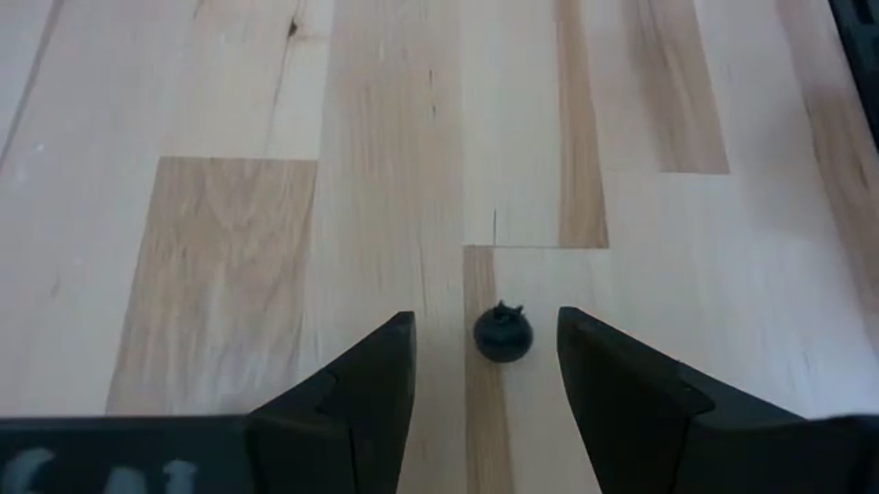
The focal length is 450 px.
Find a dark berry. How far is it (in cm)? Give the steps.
Location: (501, 334)
Edges: (491, 308), (514, 361)
Apparent span = sqrt((514 - 491)^2 + (361 - 308)^2) = 58 px
True span ≈ 1.5 cm
Distance from the camera = focal length * true span / apparent span = 450 * 1.5 / 58 = 11.6 cm
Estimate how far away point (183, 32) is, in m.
0.144
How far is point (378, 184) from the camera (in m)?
0.132
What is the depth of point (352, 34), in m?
0.148
